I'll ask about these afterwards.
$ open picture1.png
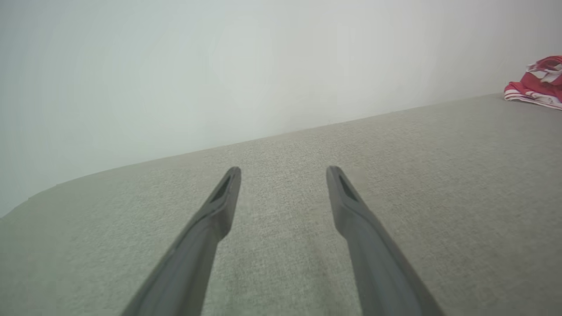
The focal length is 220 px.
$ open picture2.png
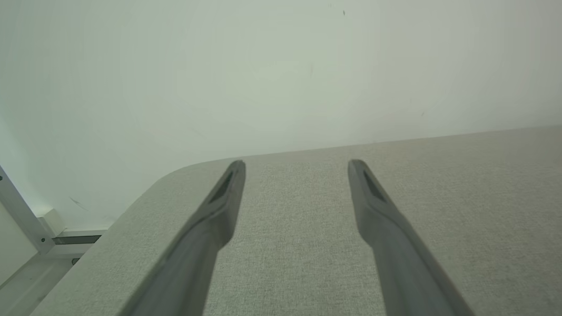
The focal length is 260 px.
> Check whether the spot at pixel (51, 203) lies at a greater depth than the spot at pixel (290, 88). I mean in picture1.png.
No
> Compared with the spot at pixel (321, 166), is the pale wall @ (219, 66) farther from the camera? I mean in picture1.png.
Yes
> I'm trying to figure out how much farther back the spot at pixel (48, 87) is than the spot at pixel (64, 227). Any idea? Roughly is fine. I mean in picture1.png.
18 cm
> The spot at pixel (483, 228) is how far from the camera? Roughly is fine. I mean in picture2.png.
25 cm
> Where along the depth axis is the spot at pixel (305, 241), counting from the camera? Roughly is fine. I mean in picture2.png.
28 cm
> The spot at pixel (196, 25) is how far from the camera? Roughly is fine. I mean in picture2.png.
61 cm
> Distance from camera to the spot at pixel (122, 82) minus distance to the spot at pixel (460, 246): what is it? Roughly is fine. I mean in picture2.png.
45 cm
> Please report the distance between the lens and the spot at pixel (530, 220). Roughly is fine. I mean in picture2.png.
25 cm
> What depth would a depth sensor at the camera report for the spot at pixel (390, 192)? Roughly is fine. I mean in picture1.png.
19 cm
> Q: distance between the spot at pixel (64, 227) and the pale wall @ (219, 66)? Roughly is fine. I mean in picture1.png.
38 cm
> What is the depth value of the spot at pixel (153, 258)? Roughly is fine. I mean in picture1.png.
17 cm
